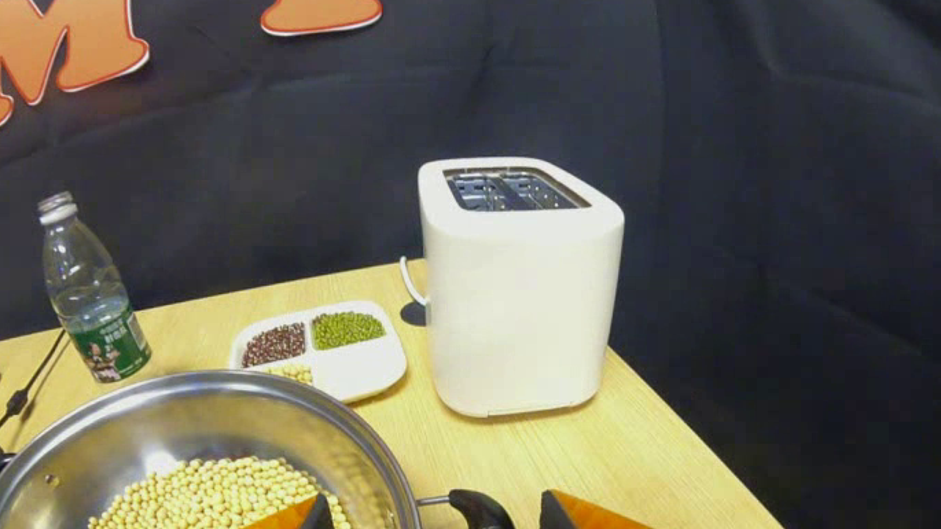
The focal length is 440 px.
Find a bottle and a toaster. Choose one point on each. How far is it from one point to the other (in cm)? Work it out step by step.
Bottle: at (88, 296), depth ~ 23.6 cm
Toaster: at (521, 227), depth ~ 21.7 cm
Gap across the image ~ 28.1 cm
Depth gap = 23.6 - 21.7 = 1.9 cm
Distance = sqrt(gap across the image**2 + depth gap**2) = sqrt(28.1**2 + 1.9**2) = 28.2 cm
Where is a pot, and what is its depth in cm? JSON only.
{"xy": [228, 412], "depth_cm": 24.4}
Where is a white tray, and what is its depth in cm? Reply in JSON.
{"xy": [356, 367], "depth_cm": 33.8}
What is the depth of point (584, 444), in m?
0.258
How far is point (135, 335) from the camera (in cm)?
27.8
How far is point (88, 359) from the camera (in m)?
0.249
